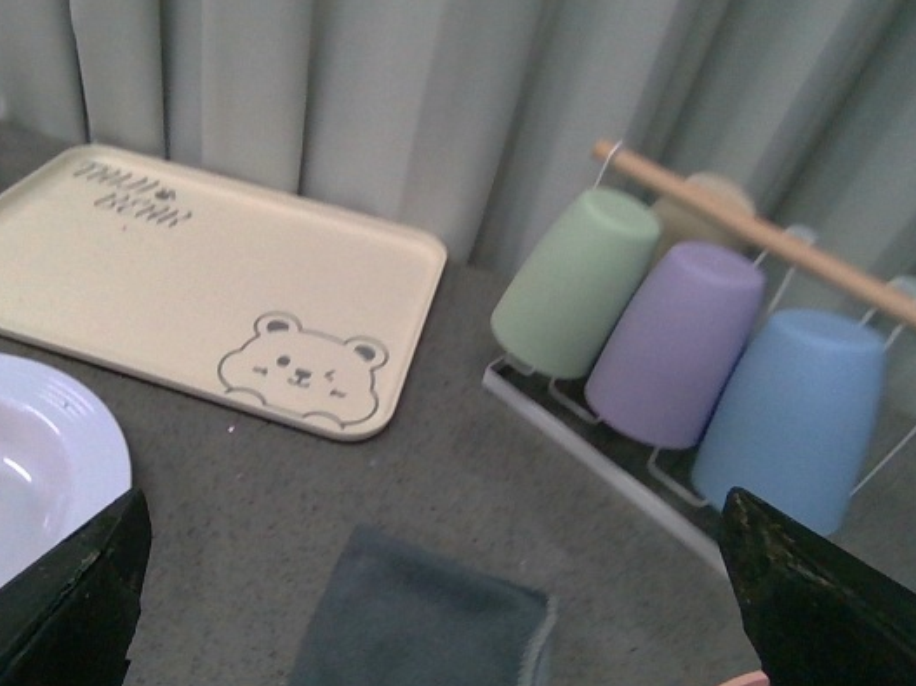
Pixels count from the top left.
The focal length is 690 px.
[INFO] Cam-frame fingertip up/down to face the grey cloth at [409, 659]: down
[INFO] jaw tips to the grey cloth forward along the gripper's axis: 14.6 centimetres
